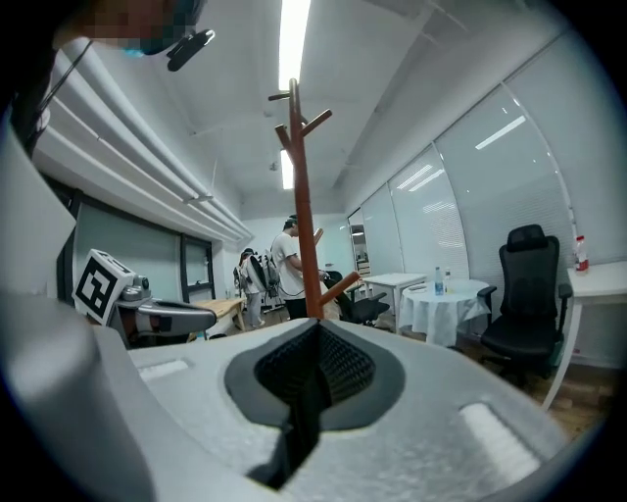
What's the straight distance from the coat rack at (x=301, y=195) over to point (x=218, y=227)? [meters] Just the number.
3.15
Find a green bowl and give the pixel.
green bowl not found
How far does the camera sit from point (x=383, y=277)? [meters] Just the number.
2.18
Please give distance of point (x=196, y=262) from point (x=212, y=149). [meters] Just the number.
2.12
